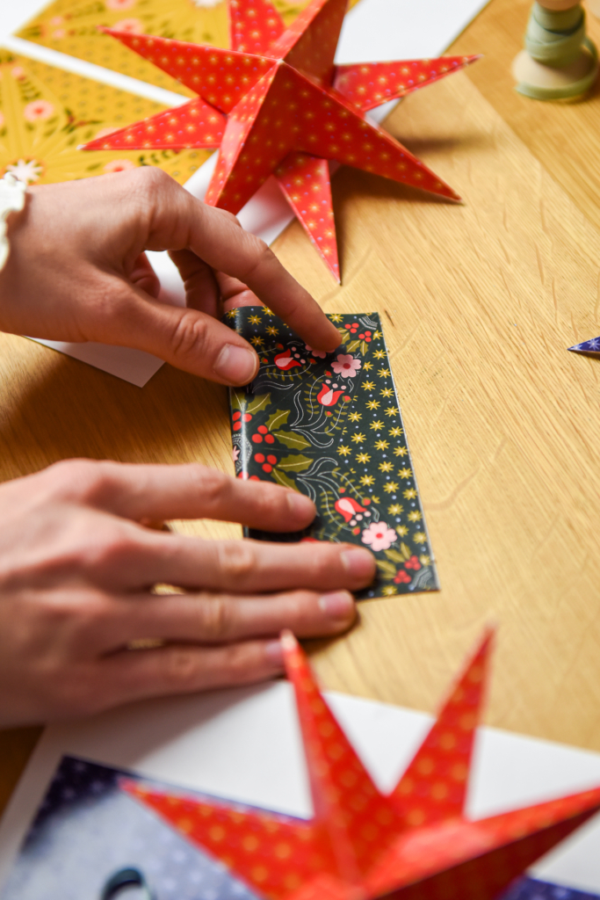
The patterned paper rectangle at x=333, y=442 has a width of 6.5cm.
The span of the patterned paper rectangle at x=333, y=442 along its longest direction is 12.0cm.
